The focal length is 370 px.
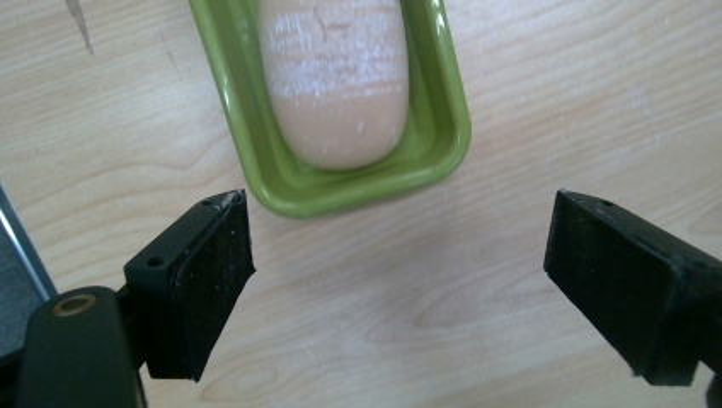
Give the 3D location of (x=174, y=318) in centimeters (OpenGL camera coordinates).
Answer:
(-3.4, -2.1, -6.7)

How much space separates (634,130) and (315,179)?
157 millimetres

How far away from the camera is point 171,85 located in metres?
0.178

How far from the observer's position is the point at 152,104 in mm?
179

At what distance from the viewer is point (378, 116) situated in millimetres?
144

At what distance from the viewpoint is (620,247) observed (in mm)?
77

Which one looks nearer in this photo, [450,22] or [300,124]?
[300,124]

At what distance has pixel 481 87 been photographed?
0.177 meters

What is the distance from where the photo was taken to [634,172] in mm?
184

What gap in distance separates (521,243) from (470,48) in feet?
0.329

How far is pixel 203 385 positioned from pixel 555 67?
246 millimetres

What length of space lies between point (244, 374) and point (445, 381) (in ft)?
0.362

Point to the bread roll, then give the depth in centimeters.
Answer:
(334,80), 14.0 centimeters

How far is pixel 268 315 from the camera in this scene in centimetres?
19.6

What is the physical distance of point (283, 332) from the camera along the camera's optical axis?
19.7 centimetres

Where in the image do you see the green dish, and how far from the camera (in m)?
(443, 128), 0.156 m

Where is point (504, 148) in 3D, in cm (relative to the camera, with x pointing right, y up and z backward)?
(7.1, 2.7, -18.1)

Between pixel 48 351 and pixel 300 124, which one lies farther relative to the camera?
pixel 300 124

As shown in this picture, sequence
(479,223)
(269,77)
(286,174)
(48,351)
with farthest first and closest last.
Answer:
1. (479,223)
2. (286,174)
3. (269,77)
4. (48,351)
